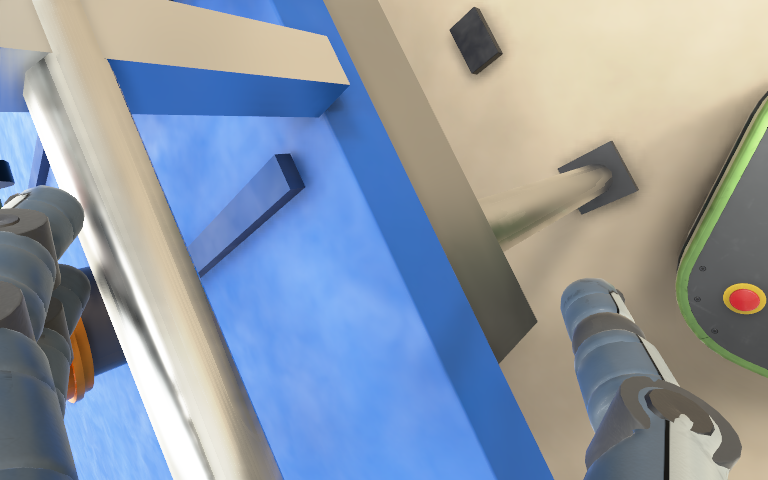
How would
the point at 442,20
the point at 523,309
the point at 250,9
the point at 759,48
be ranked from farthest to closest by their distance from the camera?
the point at 442,20 > the point at 759,48 > the point at 523,309 > the point at 250,9

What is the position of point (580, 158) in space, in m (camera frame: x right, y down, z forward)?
(0.439, -0.182, 0.903)

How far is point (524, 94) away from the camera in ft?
3.19

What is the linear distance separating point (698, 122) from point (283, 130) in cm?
86.9

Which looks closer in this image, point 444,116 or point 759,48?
point 759,48

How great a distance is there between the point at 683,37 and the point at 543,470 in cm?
88.3

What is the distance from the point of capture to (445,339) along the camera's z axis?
0.23m

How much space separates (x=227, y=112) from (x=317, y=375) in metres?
0.19

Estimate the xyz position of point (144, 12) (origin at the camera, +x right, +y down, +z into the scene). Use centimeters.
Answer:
(-8.6, -8.1, 14.4)

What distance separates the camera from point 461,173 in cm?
34.4

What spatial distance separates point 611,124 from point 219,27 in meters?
0.92

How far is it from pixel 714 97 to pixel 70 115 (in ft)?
3.24

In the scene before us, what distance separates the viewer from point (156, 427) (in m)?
0.12

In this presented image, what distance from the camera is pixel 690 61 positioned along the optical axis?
77.0cm

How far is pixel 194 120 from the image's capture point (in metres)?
0.32

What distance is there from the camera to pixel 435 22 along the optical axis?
1073 millimetres

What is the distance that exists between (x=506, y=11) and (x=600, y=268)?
2.122 feet

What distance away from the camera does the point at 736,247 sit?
1.929 feet

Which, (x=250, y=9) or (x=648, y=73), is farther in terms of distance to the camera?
(x=648, y=73)

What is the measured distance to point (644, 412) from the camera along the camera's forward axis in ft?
0.25

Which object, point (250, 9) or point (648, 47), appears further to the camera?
point (648, 47)

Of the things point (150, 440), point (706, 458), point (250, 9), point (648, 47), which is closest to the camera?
point (706, 458)

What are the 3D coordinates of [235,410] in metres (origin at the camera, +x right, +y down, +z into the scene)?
(-0.041, 0.047, 0.112)
